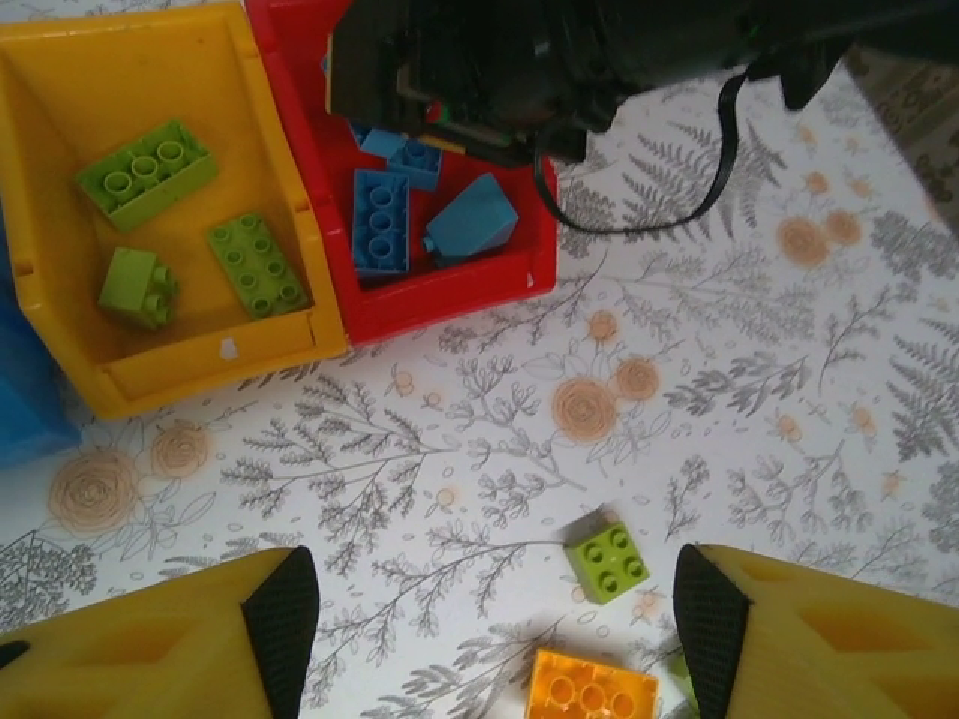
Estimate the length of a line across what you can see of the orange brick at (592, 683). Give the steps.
Actual size ≈ 6.5 cm
Endpoints: (531, 683), (658, 683)
Apparent size = 658 - 531 = 127 px
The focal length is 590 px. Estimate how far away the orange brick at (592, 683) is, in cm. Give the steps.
Depth = focal length × actual size / apparent size = 590 × 6.5 / 127 = 30.2 cm
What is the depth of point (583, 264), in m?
0.376
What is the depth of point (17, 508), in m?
0.275
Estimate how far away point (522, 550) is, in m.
0.316
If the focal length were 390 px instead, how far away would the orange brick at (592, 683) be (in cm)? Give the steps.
Depth = focal length × actual size / apparent size = 390 × 6.5 / 127 = 20.0 cm
